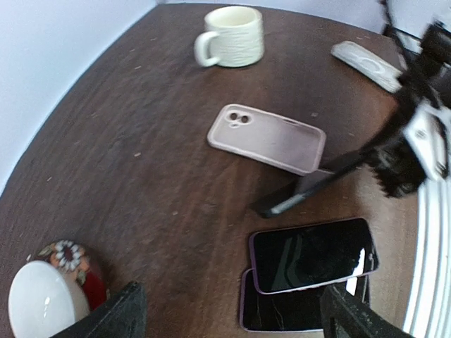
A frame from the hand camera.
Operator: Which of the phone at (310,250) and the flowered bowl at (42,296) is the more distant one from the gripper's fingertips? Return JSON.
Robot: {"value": "flowered bowl"}
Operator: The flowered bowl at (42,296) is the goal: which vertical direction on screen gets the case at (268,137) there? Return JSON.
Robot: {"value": "down"}
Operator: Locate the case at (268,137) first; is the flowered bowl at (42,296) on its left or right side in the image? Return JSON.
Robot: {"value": "left"}
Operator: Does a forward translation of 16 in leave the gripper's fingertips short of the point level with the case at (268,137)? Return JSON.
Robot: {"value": false}
